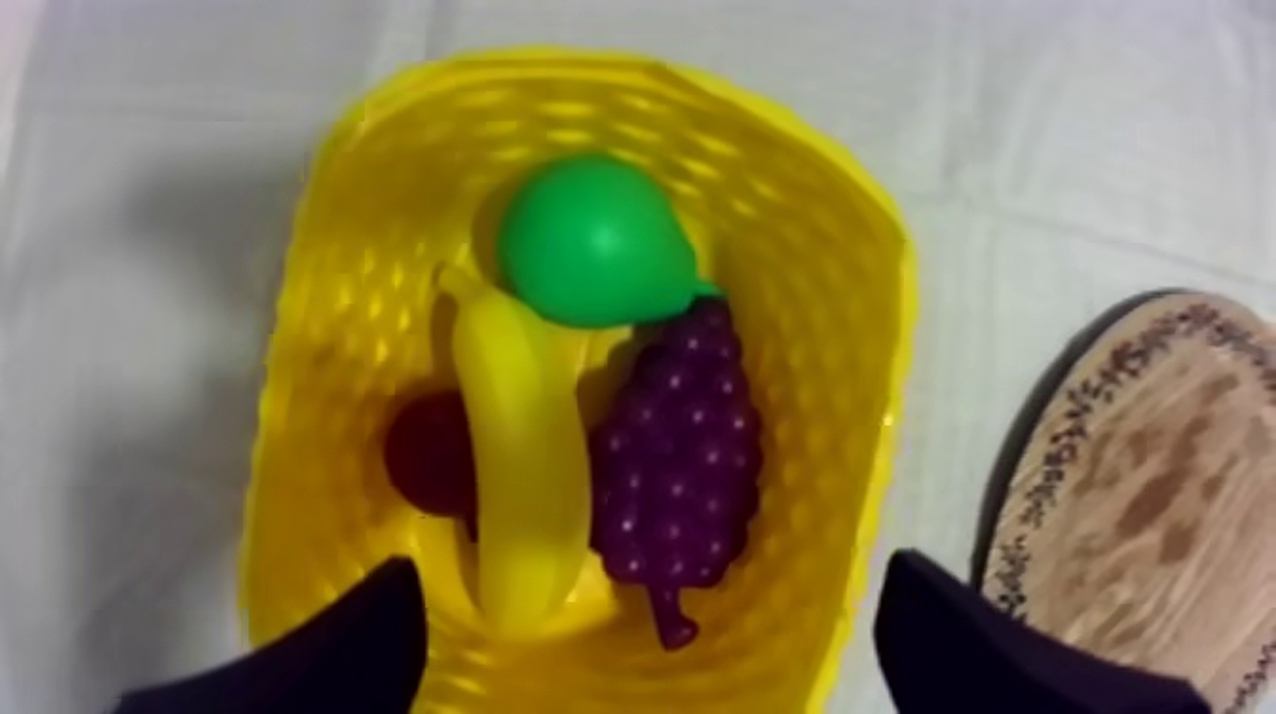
The span of the pear from edge to edge is 6.9 cm.
distance from the pear @ x=595, y=238 to the banana @ x=519, y=458 is roughly 8.2 cm
The distance from the camera to the pear is 25.9 cm.
The distance from the purple grapes @ x=680, y=466 to the small red fruit @ x=430, y=458 is 9.6 cm.
